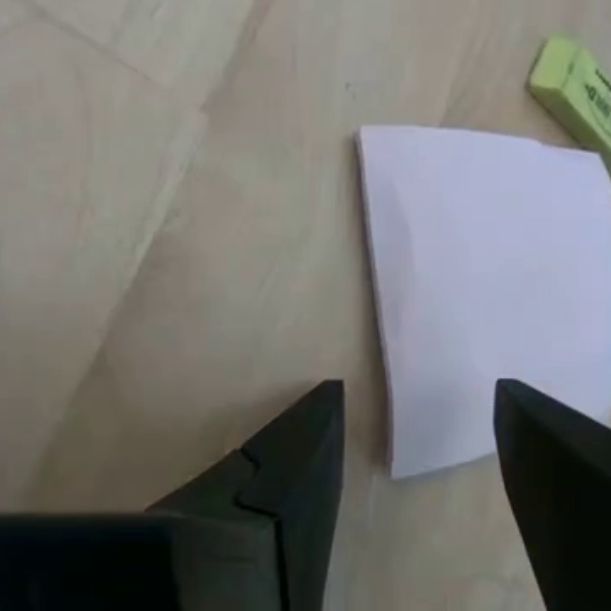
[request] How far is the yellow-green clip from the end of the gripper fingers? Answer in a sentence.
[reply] I'd put it at 10.0 cm.
